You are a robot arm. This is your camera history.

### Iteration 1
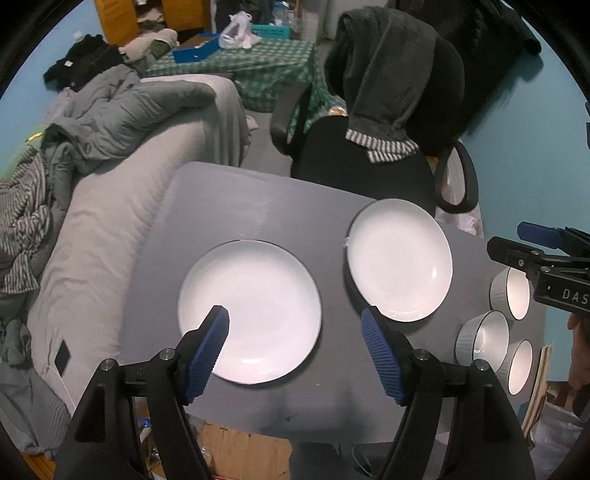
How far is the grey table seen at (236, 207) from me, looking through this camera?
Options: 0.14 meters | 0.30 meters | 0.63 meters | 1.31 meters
0.30 meters

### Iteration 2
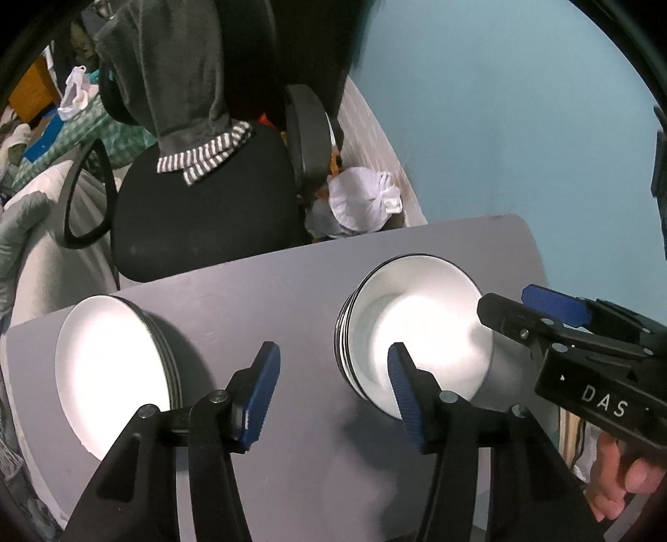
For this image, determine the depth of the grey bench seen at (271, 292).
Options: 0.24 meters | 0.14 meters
0.24 meters
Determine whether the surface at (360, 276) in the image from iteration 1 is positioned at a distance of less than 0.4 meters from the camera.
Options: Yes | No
Yes
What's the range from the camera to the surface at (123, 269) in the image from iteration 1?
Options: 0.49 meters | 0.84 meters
0.49 meters
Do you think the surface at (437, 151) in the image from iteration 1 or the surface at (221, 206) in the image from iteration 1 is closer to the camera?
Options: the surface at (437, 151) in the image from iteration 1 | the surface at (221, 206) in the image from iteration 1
the surface at (221, 206) in the image from iteration 1
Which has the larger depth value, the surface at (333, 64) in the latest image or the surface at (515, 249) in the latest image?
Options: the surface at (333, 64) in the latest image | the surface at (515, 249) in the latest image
the surface at (333, 64) in the latest image
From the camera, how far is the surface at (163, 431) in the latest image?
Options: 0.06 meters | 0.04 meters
0.06 meters
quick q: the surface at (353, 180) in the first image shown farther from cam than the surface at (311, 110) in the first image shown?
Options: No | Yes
No
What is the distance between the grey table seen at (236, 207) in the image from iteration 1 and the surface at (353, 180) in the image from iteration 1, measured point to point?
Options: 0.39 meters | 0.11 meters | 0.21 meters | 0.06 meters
0.39 meters
